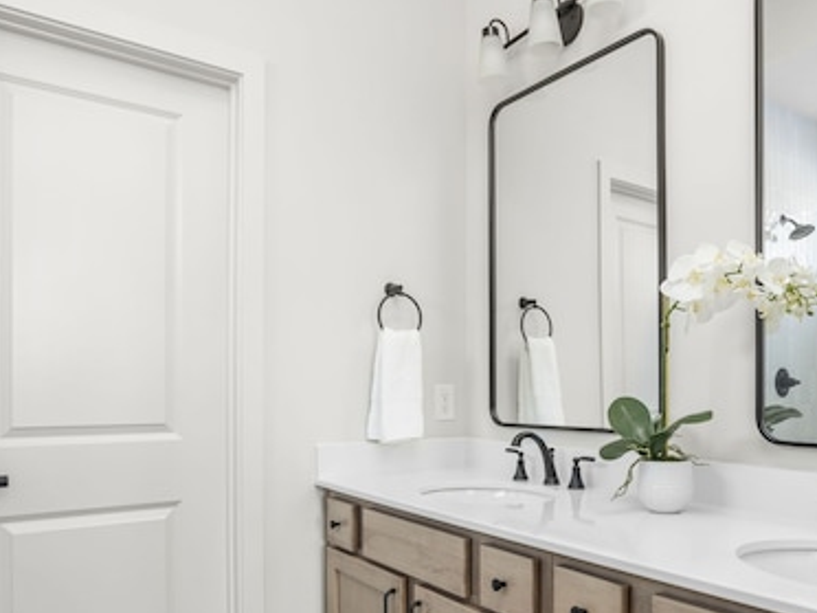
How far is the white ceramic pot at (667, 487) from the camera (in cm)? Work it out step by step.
Endpoints: (633, 485), (694, 485)
Physical span ≈ 12.9 cm
Span in pixels = 694 - 633 = 61 px
Focal length ≈ 700 px
Depth = focal length · physical span / span in pixels = 700 · 12.9 / 61 = 148.0 cm
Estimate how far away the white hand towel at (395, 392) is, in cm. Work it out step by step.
Endpoints: (399, 328), (393, 442)
Physical span ≈ 35.2 cm
Span in pixels = √((399 - 393)² + (442 - 328)²) = 114 px
Depth = focal length · physical span / span in pixels = 700 · 35.2 / 114 = 216.1 cm
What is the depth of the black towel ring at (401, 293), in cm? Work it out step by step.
Endpoints: (384, 284), (384, 327)
Physical span ≈ 13.6 cm
Span in pixels = 327 - 284 = 43 px
Depth = focal length · physical span / span in pixels = 700 · 13.6 / 43 = 221.4 cm
